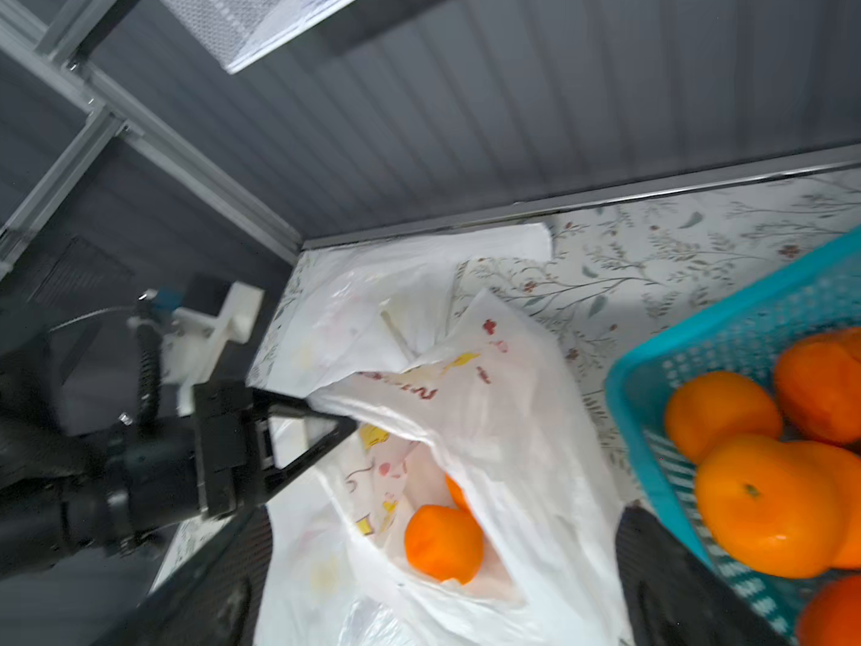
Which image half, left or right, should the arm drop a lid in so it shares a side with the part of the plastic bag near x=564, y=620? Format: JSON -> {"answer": "right"}
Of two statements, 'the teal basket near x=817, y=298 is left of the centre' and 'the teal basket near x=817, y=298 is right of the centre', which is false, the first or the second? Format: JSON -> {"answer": "the first"}
